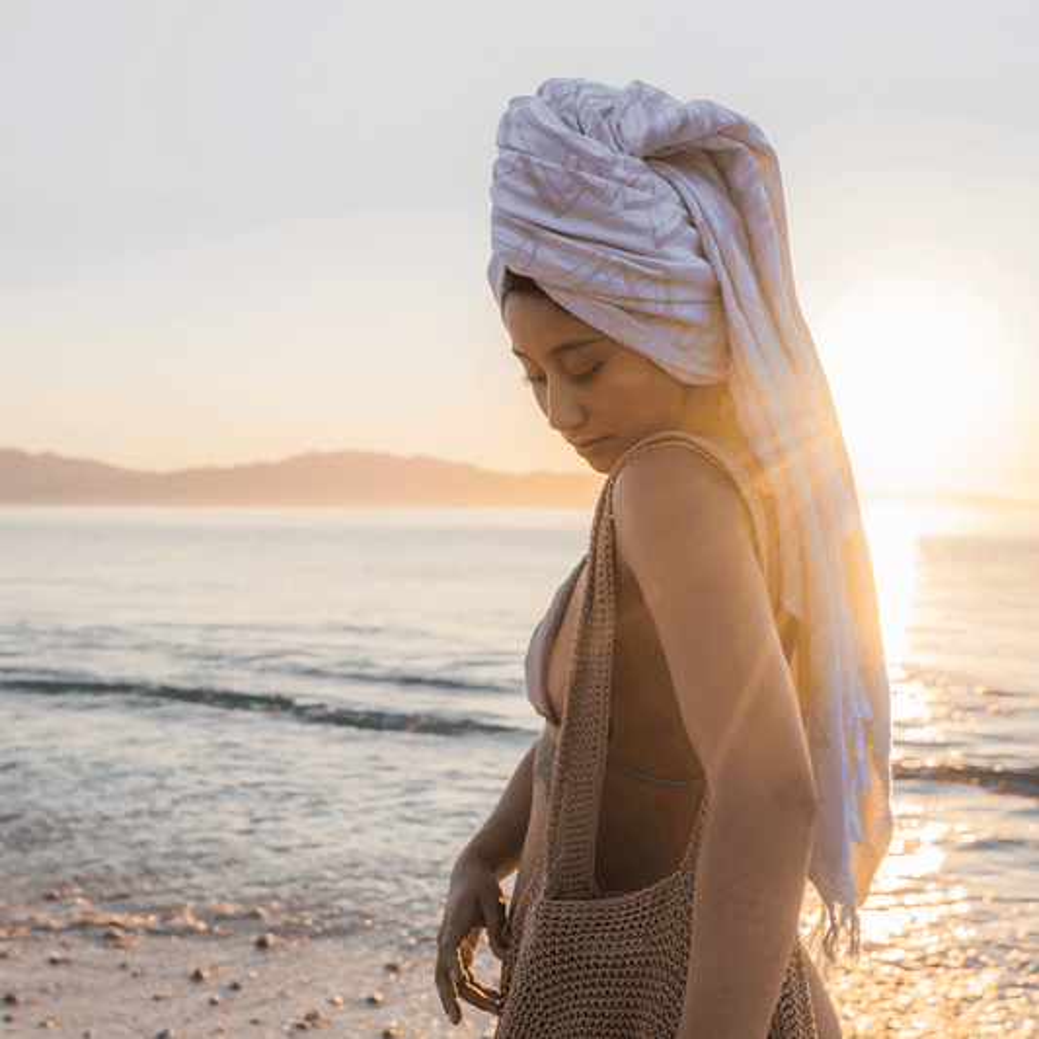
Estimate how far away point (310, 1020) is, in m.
4.531
